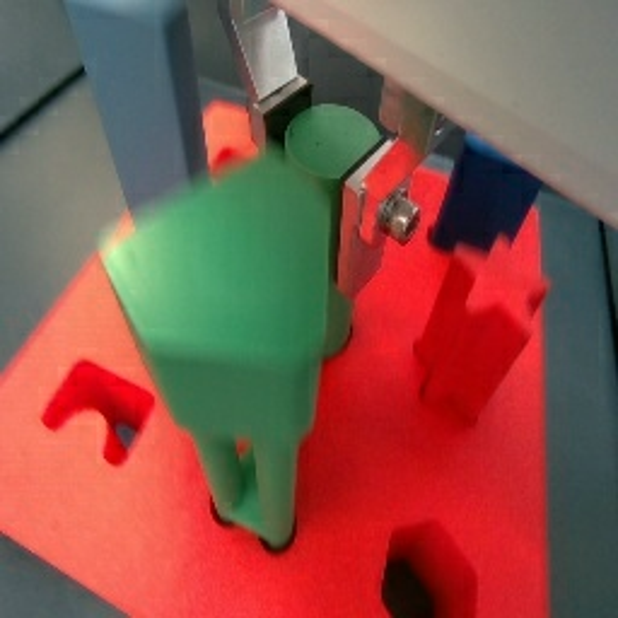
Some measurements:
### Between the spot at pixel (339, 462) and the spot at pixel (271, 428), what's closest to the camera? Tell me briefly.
Should be the spot at pixel (271, 428).

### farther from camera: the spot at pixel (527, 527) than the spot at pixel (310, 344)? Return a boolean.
True

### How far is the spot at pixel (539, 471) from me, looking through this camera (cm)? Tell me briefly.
It's about 15.6 cm away.

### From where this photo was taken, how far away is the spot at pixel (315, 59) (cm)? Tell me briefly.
I'd estimate 34.1 cm.

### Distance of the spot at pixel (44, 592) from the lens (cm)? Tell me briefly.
The depth is 17.1 cm.

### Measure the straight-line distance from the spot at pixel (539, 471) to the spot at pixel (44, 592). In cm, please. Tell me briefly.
Around 22.2 cm.

